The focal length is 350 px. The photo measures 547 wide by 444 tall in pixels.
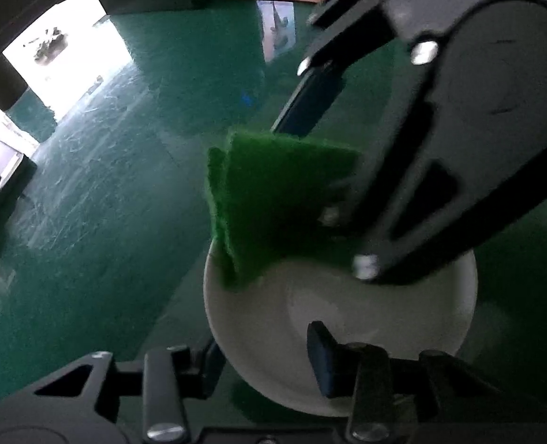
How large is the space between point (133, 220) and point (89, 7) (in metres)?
0.70

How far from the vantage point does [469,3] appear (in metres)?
0.07

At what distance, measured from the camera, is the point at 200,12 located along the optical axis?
36.0 cm

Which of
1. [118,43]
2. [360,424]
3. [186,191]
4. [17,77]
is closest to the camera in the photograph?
[360,424]

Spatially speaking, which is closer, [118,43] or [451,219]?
[451,219]

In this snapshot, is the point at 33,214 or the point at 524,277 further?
the point at 33,214

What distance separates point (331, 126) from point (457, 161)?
17.8 cm

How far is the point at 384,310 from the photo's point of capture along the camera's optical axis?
0.15 m

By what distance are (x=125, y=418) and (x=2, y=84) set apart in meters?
0.59

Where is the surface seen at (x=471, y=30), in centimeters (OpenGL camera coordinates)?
(4.8, 4.7, -6.5)

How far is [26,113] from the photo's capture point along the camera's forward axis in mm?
347

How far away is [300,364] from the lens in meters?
0.14

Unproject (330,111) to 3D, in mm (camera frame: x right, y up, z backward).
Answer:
(41, 81, -244)

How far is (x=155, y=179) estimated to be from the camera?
9.54 inches

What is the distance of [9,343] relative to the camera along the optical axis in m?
0.20

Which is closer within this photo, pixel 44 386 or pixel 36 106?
pixel 44 386

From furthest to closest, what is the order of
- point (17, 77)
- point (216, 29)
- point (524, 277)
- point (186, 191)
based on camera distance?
point (17, 77), point (216, 29), point (186, 191), point (524, 277)

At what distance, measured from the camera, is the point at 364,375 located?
80mm

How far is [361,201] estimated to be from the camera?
3.77 inches

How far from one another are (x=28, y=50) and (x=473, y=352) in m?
0.86

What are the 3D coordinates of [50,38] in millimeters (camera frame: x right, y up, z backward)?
(-431, 370, -509)

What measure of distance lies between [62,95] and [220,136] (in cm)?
24.7

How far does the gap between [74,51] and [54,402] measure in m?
0.50
